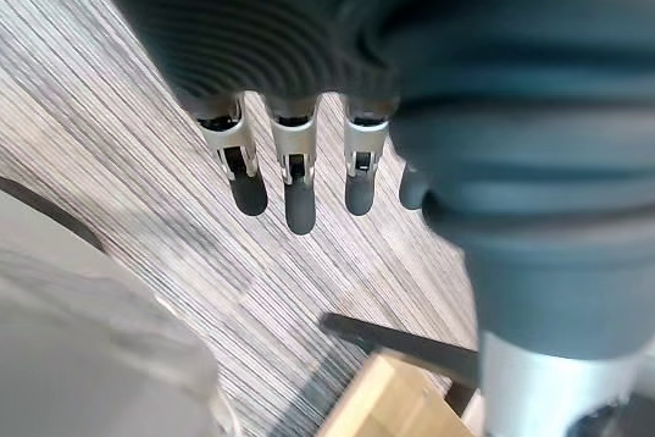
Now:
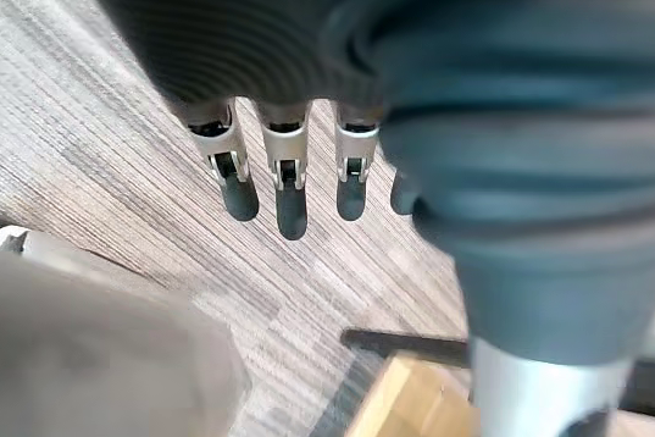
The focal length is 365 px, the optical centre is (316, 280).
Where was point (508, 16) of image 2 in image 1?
on the gripper
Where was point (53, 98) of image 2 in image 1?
out of view
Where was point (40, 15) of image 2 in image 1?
out of view
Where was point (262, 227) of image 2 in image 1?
hidden
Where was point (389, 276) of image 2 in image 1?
[380, 257]
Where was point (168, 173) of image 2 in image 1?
[126, 92]
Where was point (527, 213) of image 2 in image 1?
on the gripper
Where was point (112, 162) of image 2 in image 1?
[49, 64]
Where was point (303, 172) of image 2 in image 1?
moved
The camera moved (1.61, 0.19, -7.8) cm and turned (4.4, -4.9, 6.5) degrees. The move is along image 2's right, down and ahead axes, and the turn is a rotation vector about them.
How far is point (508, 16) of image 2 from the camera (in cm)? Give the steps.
In image 1: it moves with the camera, so can't triangulate
Depth ≈ 3.7 cm
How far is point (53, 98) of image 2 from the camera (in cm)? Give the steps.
In image 1: out of view, so can't triangulate
Depth ≈ 39.5 cm
